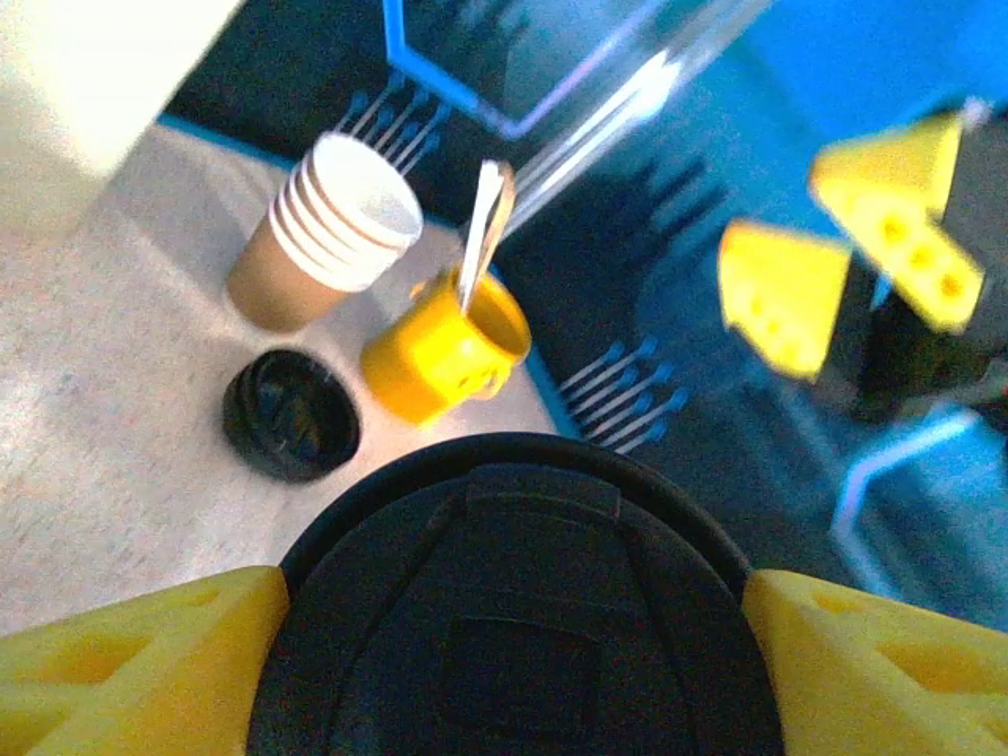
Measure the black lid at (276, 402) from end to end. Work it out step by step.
Real span ~ 8.3 cm
Edge pixels: (248, 365), (330, 470)
Apparent span = sqrt((330 - 248)**2 + (470 - 365)**2) = 133 px
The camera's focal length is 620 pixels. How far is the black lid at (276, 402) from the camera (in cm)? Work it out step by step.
Distance from the camera = focal length * real span / apparent span = 620 * 8.3 / 133 = 38.7 cm
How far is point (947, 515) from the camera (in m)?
0.56
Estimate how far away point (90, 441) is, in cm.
32.7
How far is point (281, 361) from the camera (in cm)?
40.3
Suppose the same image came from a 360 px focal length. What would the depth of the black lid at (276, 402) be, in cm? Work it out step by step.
Distance from the camera = focal length * real span / apparent span = 360 * 8.3 / 133 = 22.5 cm
